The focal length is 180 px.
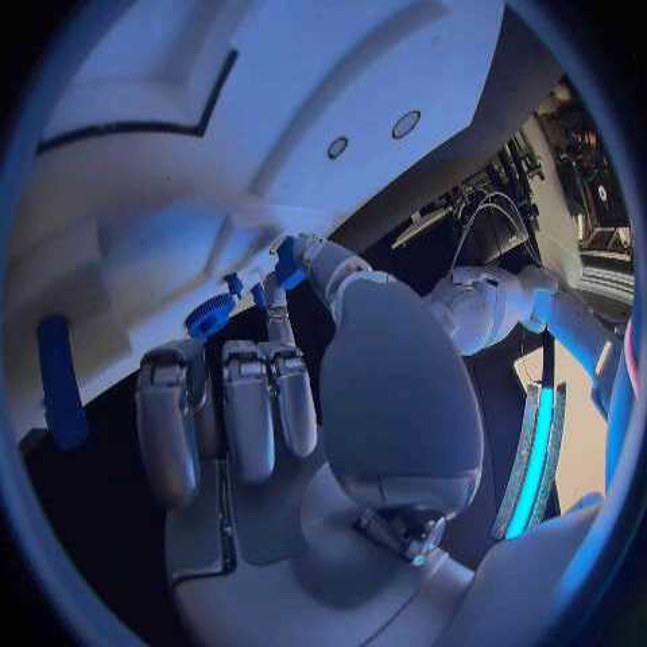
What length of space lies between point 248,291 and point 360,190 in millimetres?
177

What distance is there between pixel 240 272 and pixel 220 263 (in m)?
0.055

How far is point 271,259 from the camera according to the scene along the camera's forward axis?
0.173 meters

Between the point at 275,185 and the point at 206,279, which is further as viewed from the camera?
the point at 206,279

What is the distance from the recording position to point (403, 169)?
152 millimetres

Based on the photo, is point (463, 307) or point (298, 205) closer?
point (298, 205)

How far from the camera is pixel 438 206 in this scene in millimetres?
1076

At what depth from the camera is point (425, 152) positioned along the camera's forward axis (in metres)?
0.138

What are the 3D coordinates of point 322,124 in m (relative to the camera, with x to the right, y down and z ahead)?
(0.002, -0.068, 0.060)

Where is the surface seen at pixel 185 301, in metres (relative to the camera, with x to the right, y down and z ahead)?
(-0.117, -0.015, 0.133)

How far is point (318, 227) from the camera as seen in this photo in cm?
17.5

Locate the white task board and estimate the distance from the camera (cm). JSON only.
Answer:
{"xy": [268, 150], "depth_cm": 6.6}

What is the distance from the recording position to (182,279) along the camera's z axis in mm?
105

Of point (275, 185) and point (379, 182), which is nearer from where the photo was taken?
point (275, 185)

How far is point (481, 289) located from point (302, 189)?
250 mm

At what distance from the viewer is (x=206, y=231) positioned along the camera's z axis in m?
0.086

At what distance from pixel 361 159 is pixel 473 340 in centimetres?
23.0

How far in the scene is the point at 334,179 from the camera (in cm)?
10.8
